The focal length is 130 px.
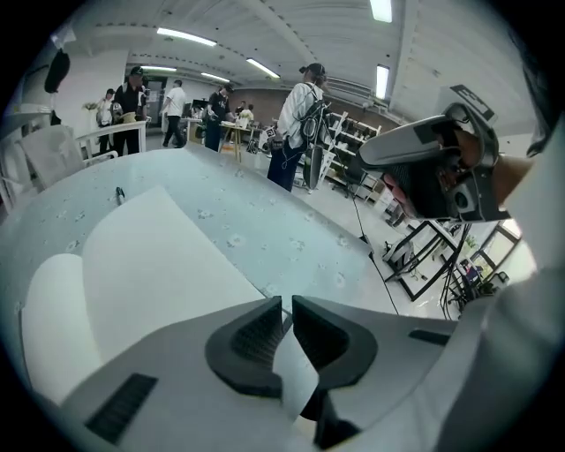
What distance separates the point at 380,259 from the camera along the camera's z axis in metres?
1.582

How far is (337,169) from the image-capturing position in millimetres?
3473

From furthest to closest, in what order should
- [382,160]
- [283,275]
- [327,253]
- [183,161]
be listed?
[183,161] → [327,253] → [283,275] → [382,160]

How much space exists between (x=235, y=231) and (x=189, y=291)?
0.100 meters

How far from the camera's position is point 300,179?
2.617 m

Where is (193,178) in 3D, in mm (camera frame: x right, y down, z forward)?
(-208, -116, 259)

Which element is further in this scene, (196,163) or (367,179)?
(367,179)

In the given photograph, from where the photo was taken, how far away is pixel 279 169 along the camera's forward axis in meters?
1.328

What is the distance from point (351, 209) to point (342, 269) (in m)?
2.785

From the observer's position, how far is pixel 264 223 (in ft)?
0.710

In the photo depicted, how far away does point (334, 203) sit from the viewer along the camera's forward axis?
8.303ft

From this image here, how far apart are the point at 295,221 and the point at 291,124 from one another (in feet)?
3.679

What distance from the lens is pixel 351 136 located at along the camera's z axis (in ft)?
9.663

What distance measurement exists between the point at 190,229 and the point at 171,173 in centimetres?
21.8

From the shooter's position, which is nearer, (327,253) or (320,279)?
(320,279)

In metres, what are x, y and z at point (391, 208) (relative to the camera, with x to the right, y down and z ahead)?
(2.796, -0.536, 2.919)

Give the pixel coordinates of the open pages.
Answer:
(132, 257)

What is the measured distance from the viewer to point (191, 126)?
8.935ft
